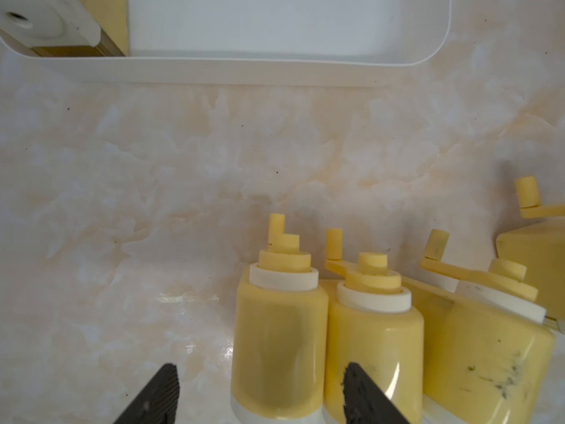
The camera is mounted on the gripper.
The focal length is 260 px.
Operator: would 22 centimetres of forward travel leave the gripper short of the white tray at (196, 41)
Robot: No
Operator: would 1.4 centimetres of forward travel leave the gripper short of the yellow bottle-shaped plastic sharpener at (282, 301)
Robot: Yes
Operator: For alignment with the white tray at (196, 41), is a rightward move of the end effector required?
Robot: No
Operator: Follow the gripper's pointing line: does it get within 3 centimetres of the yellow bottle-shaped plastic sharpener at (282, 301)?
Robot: Yes
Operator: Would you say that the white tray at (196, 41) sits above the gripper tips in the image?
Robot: Yes
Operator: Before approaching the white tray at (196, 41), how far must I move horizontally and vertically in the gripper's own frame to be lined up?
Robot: Left: 4.7 centimetres, then up: 11.5 centimetres
